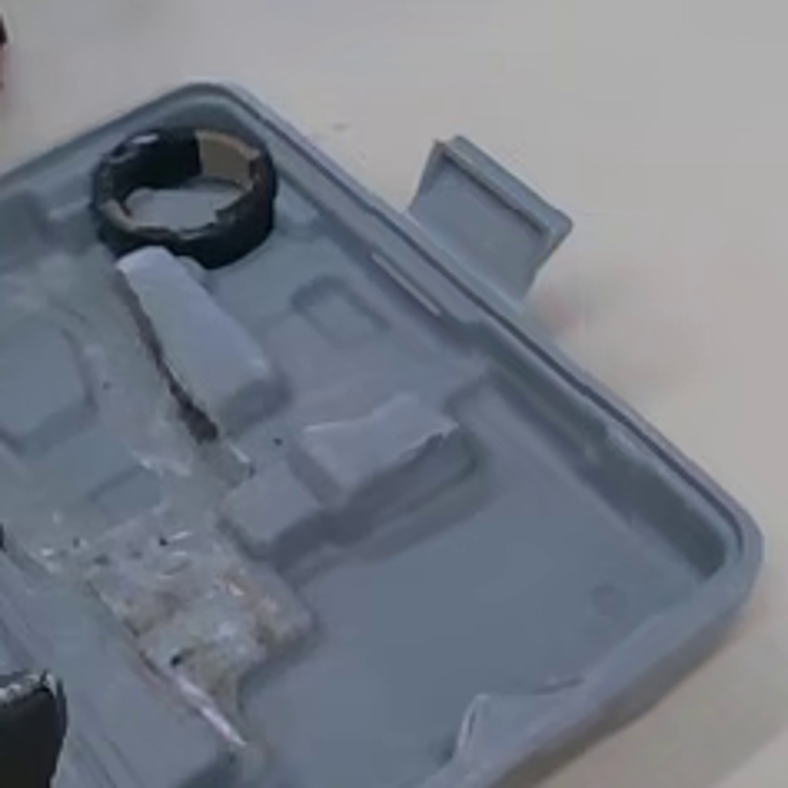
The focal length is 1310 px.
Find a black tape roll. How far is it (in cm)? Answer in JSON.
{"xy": [167, 157], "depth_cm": 32.0}
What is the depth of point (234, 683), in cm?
23.9
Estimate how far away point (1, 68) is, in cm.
37.6
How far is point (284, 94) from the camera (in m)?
0.357
